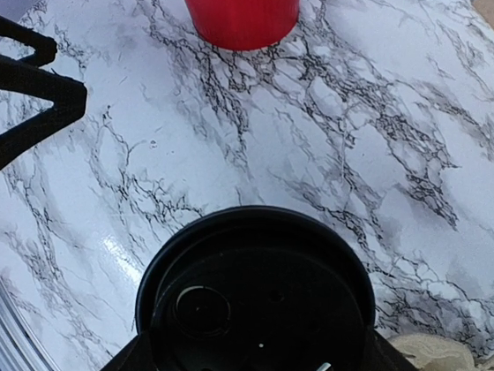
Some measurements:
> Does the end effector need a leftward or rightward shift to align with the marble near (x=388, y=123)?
right
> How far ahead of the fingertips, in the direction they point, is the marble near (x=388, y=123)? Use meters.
approximately 0.184 meters
